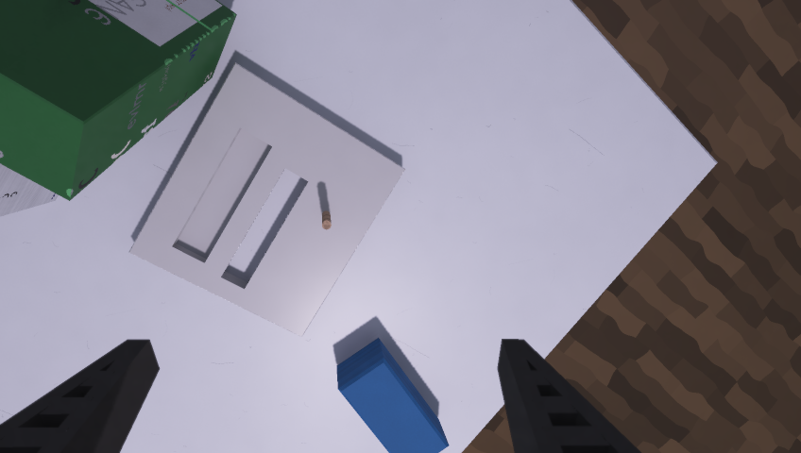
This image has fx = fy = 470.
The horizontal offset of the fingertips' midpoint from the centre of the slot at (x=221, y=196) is 5 cm.
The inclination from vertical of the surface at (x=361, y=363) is 0°.
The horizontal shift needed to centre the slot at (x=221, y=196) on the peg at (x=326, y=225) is 5 cm.
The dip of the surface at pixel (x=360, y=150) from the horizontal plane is 0°.
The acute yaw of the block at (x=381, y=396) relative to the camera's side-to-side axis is 57°.
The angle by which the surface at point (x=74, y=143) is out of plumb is 55°.
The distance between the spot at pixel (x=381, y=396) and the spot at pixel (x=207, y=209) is 13 cm.
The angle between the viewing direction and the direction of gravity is 15°.
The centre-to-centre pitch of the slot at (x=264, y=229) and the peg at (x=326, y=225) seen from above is 3 cm.
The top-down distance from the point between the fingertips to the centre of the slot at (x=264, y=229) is 3 cm.
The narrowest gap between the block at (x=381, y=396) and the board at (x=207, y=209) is 3 cm.
